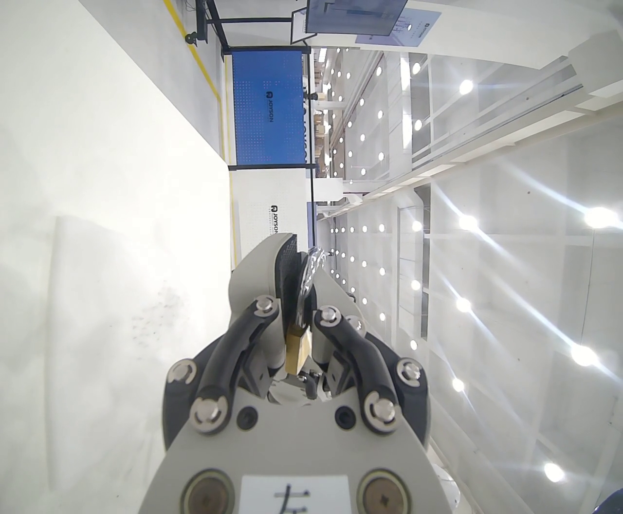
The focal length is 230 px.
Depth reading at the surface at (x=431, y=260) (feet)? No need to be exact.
The surface at (x=431, y=260) lies at roughly 22 feet from the camera.
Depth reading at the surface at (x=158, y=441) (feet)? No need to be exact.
The surface at (x=158, y=441) lies at roughly 1 foot from the camera.
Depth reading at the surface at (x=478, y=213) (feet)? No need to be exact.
The surface at (x=478, y=213) lies at roughly 18 feet from the camera.
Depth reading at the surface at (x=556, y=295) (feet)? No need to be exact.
The surface at (x=556, y=295) lies at roughly 13 feet from the camera.
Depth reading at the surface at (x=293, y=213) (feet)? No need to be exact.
The surface at (x=293, y=213) lies at roughly 10 feet from the camera.
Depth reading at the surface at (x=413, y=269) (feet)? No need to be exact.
The surface at (x=413, y=269) lies at roughly 23 feet from the camera.
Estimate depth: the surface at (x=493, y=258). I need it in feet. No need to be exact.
The surface at (x=493, y=258) sits 17 feet from the camera.
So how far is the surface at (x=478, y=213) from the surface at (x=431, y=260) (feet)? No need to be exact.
A string stretched from the surface at (x=478, y=213) to the surface at (x=431, y=260) would measure 6 feet.
